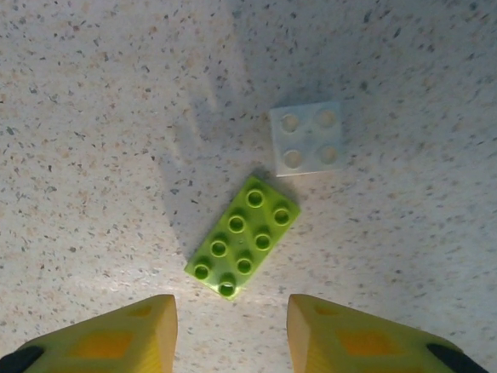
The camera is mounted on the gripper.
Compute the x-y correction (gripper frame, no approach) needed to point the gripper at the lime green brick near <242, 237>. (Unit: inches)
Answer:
To line the gripper up with the lime green brick near <242, 237> in its own frame, it should move 0.3 inches to the right and 1.0 inches down.
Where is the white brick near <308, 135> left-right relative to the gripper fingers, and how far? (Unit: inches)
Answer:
Roughly 1.4 inches to the right for the white brick near <308, 135>.
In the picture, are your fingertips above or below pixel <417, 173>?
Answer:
The fingertips appear below pixel <417, 173> in the picture.
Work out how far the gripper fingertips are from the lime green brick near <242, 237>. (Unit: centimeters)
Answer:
Close to 8.0 centimeters.
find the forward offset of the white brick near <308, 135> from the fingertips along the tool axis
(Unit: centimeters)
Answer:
Something like 7.8 centimeters.
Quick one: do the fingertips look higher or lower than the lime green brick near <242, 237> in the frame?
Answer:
In the frame, the fingertips appear lower than the lime green brick near <242, 237>.
